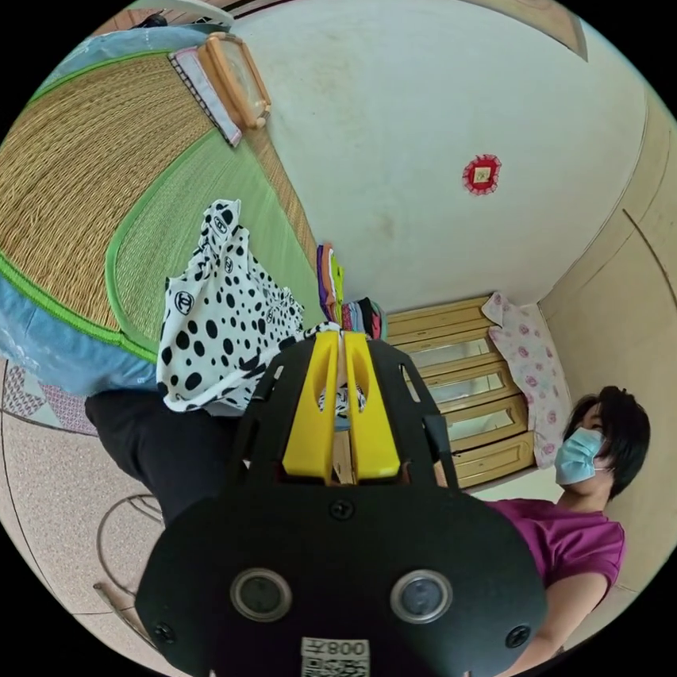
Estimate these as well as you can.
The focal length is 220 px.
> Work out how far the spot at pixel x=266, y=207 is from the camera's viewpoint. (Unit: feet)
3.1 ft
> Roughly how far is the spot at pixel x=275, y=319 from the spot at pixel x=334, y=232 in the actual scene (feet)?
4.4 ft
> Quick one: depth of the spot at pixel x=366, y=304 (feet)?
8.6 ft
> How far is the spot at pixel x=409, y=236 from me, looking through this camera (feet)?
6.3 ft
> The spot at pixel x=483, y=221 and the spot at pixel x=275, y=319: which is further from the camera?
The spot at pixel x=483, y=221
> how far away is the spot at pixel x=405, y=248 from the camera in this shot
(Unit: feet)
6.7 ft
> For this image, determine the depth of the spot at pixel x=334, y=232. (Unit: feet)
6.0 ft
